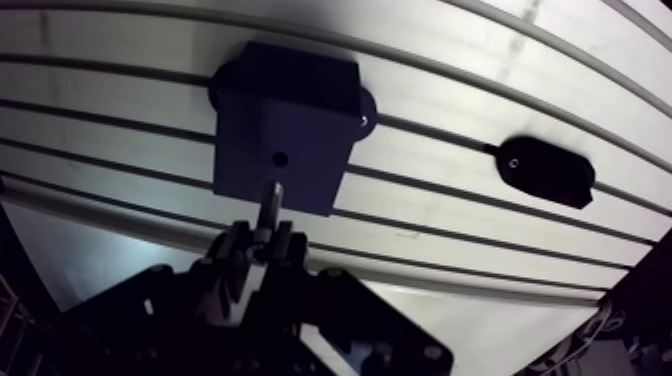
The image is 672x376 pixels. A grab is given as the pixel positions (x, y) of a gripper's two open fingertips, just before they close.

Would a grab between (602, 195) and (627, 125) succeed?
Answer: No

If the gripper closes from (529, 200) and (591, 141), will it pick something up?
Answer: Yes

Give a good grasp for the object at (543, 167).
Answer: [[548, 204], [562, 132]]

